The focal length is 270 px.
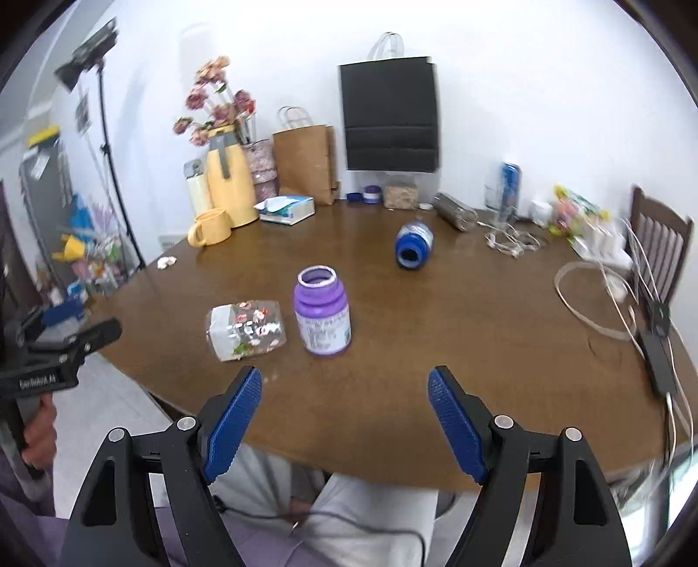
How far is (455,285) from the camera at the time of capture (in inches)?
16.83

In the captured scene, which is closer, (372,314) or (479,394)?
(479,394)

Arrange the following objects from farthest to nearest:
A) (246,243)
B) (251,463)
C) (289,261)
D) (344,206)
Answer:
1. (344,206)
2. (246,243)
3. (289,261)
4. (251,463)

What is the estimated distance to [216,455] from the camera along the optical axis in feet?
0.20

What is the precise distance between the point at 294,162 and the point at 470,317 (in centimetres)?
72.4

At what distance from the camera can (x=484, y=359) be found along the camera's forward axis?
29.6cm

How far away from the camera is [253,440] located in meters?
0.23

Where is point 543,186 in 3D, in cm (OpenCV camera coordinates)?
(62.6, -34.6, 63.2)

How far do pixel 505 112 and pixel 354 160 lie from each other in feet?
1.61

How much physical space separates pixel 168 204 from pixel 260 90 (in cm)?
82.4

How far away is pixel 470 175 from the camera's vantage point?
705 mm

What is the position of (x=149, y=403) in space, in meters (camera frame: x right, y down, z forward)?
(-1.044, 0.572, 1.058)

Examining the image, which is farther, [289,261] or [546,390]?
[289,261]

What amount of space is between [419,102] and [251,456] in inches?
32.41

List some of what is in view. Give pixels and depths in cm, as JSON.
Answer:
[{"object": "cup", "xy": [247, 329], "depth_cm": 30.2}]

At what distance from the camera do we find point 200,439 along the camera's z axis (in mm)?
64

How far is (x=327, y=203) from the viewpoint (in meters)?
0.82

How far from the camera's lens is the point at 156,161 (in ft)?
3.26
